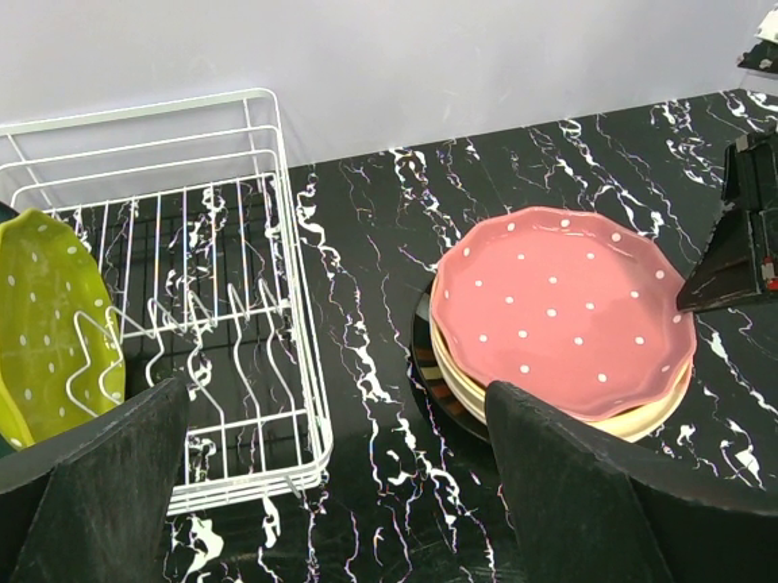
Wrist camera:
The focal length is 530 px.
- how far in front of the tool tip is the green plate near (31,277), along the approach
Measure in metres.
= 0.189
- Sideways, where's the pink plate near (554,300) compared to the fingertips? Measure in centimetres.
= right: 16.8
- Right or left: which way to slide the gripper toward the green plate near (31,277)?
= left
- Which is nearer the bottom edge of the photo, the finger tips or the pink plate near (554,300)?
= The finger tips.
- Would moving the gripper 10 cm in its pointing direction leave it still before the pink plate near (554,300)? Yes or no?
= Yes.
